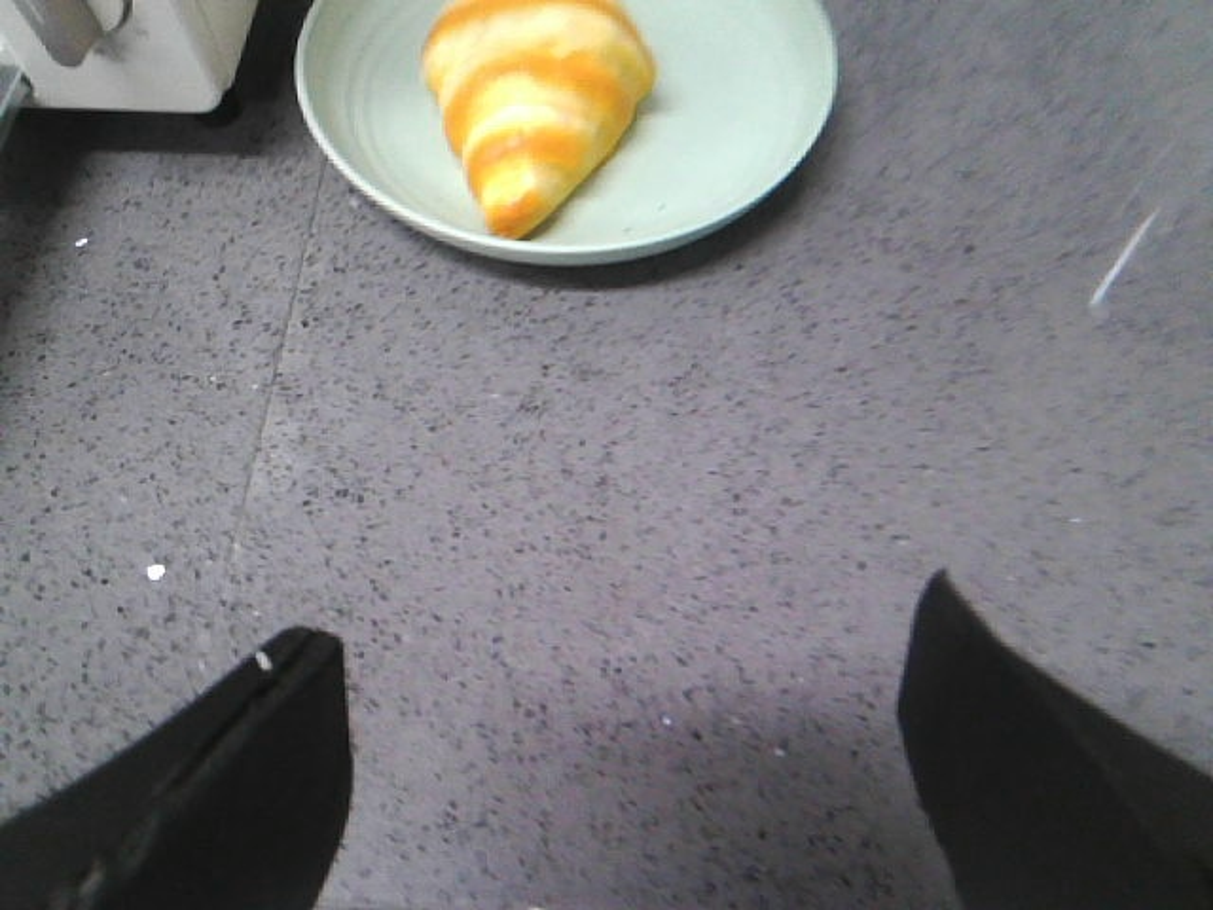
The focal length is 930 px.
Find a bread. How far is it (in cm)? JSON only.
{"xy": [537, 84], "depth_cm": 31.5}
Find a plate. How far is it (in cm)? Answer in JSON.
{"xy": [734, 112], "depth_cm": 35.8}
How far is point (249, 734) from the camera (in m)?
0.089
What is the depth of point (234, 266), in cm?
32.9
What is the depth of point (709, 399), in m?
0.304
